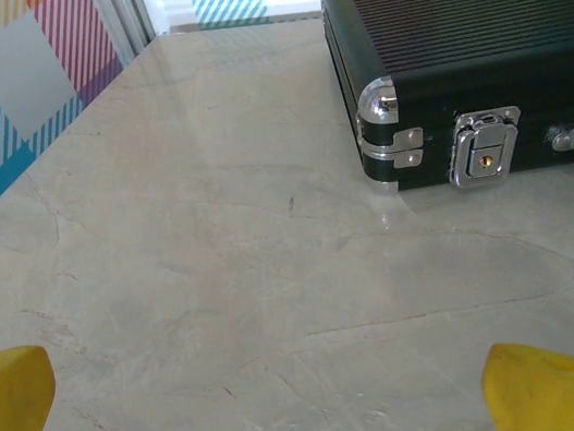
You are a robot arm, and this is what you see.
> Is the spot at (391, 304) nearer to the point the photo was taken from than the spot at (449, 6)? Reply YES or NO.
YES
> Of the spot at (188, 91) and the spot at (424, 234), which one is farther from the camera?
spot at (188, 91)
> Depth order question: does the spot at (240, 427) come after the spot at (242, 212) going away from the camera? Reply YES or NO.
NO
